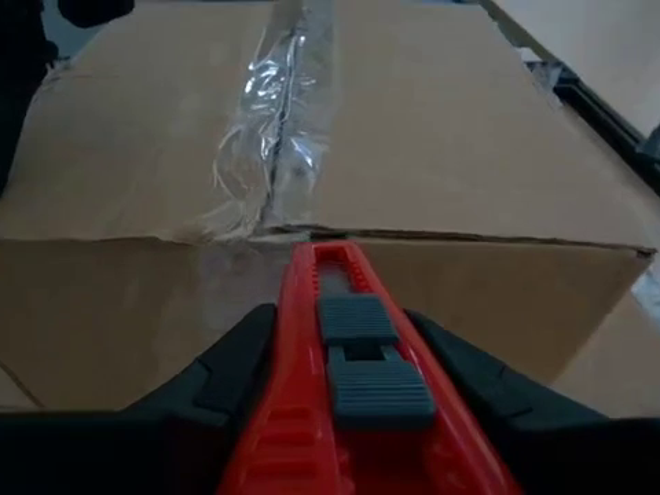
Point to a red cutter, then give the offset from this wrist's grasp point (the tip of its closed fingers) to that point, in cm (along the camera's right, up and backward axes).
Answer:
(347, 371), offset (0.1, -0.1, 4.0)

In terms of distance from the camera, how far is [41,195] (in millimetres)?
183

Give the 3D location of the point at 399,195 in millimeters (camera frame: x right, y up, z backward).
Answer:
(30, 22, -197)

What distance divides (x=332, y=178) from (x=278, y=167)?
27 mm

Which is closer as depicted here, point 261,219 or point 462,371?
point 462,371

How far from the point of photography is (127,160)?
0.666 ft

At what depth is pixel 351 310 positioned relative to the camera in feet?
0.28

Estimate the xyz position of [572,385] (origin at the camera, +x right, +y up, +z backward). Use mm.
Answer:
(167, -96, -320)

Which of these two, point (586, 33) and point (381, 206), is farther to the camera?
point (586, 33)

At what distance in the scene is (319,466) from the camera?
2.11 inches

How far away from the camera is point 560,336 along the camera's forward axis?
0.23 m

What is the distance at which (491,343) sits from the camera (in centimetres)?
22.3

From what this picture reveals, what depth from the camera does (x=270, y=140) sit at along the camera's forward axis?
224 mm

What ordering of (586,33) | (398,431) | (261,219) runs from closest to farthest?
(398,431)
(261,219)
(586,33)

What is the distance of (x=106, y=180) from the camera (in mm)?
192

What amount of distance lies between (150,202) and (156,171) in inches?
0.87

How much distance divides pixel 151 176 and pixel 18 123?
0.06 m

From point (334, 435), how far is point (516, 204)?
0.540 ft
